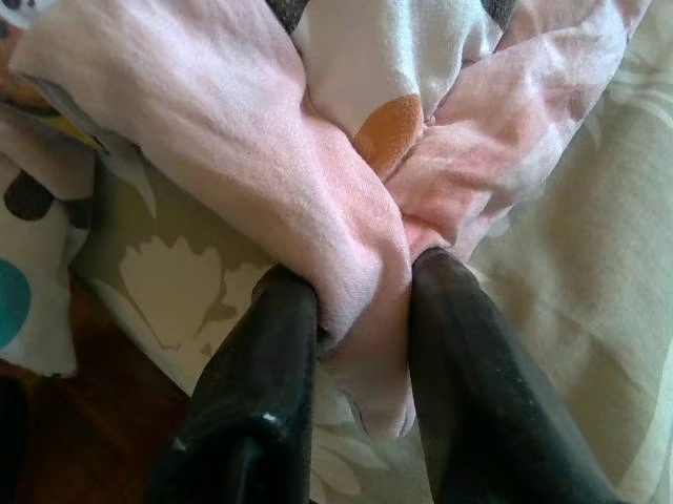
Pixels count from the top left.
Query: Need to know if the spot at pixel [623, 171] is further from the camera than the spot at pixel [373, 118].
Result: yes
Query: How much farther away does the spot at pixel [631, 389] sit than the pink quilt @ [346, 219]?
Result: 3.4 cm
Query: Next, the distance between the pink quilt @ [346, 219] and the spot at pixel [619, 289].
Result: 9.2 cm
Query: The spot at pixel [619, 289] and the spot at pixel [304, 179]: which is further from the camera?
Result: the spot at pixel [619, 289]
Query: Determine the distance from the spot at pixel [486, 275] to the spot at pixel [304, 179].
Result: 6.0 cm
Query: closer one? the spot at pixel [326, 330] / the spot at pixel [486, 275]
Result: the spot at pixel [326, 330]
Query: Let me check the distance from the spot at pixel [373, 118] to the spot at pixel [326, 330].
Result: 4.6 cm
